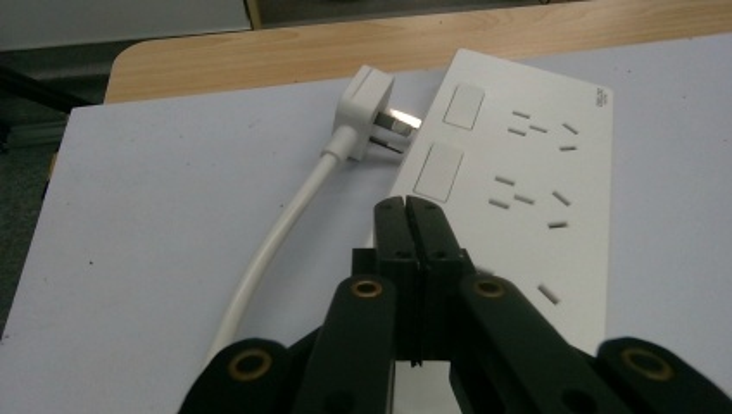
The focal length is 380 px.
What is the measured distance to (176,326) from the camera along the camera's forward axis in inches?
5.58

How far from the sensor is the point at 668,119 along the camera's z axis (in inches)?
8.64

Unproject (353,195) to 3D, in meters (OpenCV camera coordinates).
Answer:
(-0.006, -0.006, 0.180)

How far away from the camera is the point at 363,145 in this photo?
0.590 feet

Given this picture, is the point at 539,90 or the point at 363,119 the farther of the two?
the point at 539,90

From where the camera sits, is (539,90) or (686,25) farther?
(686,25)

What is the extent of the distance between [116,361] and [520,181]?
16.9 cm

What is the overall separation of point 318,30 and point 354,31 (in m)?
0.028

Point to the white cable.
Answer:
(268, 250)

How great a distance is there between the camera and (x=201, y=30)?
1.137 meters

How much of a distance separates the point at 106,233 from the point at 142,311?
0.043 m

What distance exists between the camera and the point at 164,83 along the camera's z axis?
0.252 meters

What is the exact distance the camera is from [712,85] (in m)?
0.238

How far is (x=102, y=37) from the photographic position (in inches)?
43.42

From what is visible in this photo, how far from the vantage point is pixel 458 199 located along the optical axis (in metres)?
0.150

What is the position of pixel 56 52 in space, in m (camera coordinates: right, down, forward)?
(-0.927, -0.463, 1.112)

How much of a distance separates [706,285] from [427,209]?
149mm
